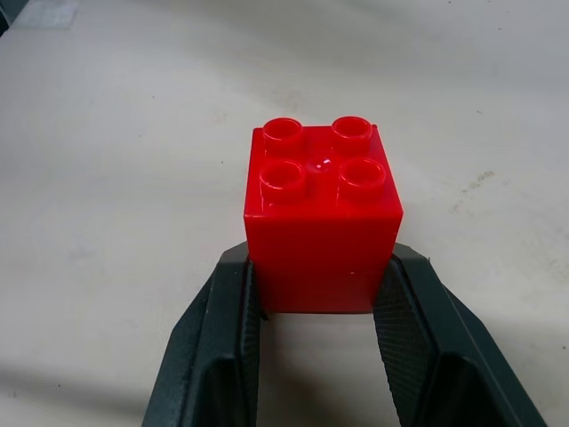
Query: Can you tell how far the red cube near (322, 218) is from the camera?
Result: Somewhere near 6.8 cm.
Query: Can you tell how far point (306, 139) is from the camera?
Result: Somewhere near 8.6 cm.
Query: Can you tell how far point (257, 257) is from the camera?
Result: Somewhere near 7.7 cm.
Query: Can you tell how far point (86, 354) is from the camera?
Result: Somewhere near 9.2 cm.
Query: Can you tell how far point (524, 259) is from the camera?
Result: Somewhere near 10.8 cm.
